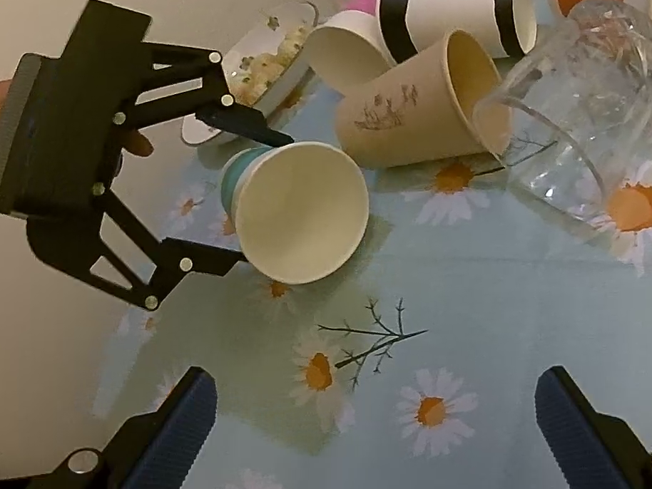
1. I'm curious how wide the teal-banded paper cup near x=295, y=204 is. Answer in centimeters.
7.5 centimeters
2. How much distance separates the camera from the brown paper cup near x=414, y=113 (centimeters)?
21.4 centimeters
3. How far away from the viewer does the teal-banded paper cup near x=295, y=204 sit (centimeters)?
23.4 centimeters
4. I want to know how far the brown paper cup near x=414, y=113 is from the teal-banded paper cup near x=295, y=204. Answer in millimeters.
79 millimeters
